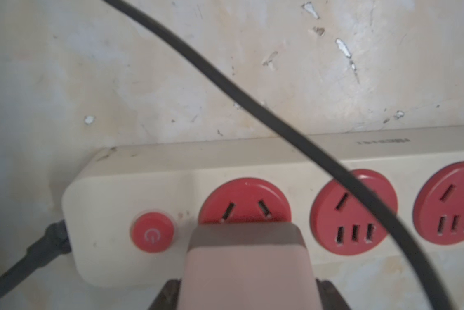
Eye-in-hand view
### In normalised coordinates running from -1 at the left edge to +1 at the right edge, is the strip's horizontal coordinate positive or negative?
positive

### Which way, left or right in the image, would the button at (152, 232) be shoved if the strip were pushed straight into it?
left

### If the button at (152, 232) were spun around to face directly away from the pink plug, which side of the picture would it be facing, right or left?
left

